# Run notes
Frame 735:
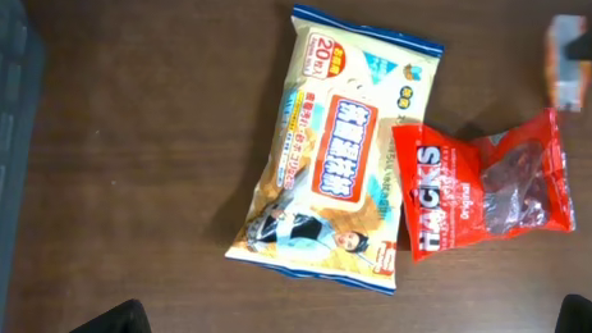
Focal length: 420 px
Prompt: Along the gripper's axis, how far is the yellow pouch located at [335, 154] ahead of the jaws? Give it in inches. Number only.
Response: 9.4

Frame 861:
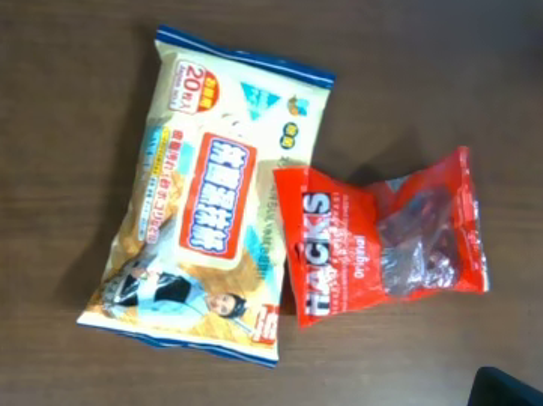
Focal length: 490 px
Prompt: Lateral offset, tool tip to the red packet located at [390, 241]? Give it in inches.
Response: 4.4 right

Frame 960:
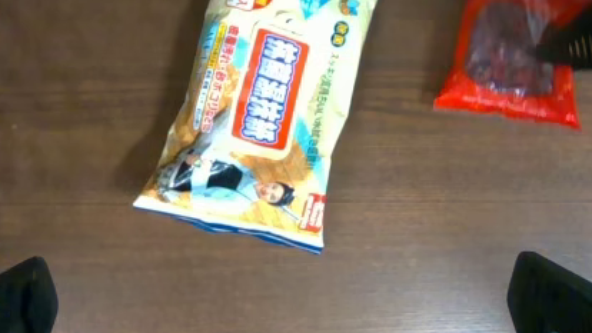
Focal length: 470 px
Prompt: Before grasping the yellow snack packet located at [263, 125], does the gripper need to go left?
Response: Yes.

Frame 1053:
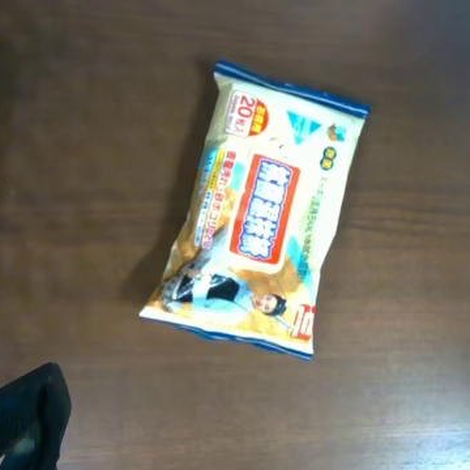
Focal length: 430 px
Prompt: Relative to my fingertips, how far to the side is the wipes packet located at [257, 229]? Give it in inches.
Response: 0.6 left

